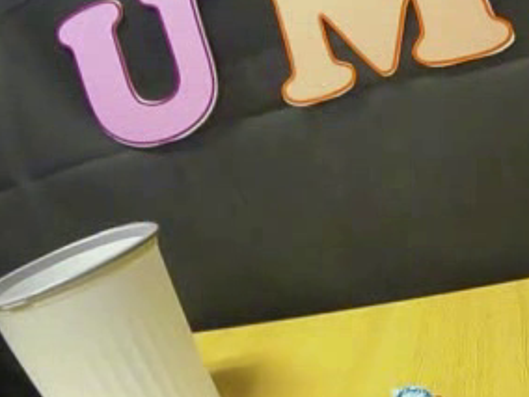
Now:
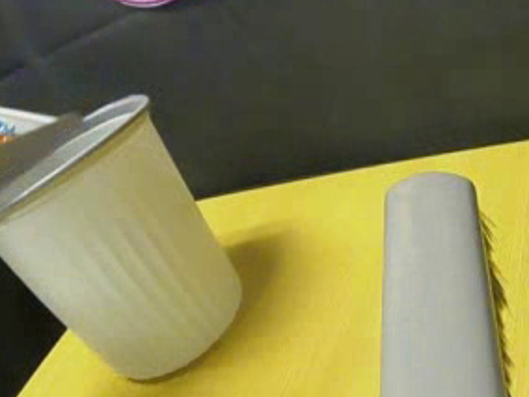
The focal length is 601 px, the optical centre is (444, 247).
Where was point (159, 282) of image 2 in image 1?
[149, 387]
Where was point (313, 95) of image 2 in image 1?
[282, 241]
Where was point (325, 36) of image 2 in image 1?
[298, 188]
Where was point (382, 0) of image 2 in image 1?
[351, 159]
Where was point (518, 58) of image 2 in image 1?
[466, 214]
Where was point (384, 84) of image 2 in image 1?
[347, 235]
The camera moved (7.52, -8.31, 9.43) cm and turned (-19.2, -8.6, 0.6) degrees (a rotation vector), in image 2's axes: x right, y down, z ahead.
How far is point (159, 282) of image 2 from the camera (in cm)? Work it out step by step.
In image 1: (149, 387)
Lens distortion: too large to triangulate
Depth ≈ 57.1 cm
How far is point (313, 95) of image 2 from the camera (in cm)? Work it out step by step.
In image 1: (282, 241)
Lens distortion: too large to triangulate
Depth ≈ 91.5 cm
